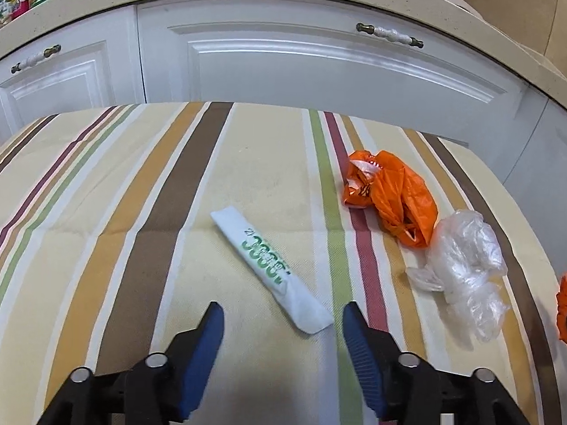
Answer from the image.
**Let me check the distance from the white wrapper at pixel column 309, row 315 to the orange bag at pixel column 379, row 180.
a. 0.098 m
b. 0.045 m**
a

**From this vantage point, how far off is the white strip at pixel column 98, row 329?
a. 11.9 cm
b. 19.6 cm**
a

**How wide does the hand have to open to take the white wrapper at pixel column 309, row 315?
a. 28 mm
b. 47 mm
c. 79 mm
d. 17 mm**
d

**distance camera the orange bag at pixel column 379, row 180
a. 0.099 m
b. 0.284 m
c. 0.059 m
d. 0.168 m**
d

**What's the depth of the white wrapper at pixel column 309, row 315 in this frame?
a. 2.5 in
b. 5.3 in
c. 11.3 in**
b

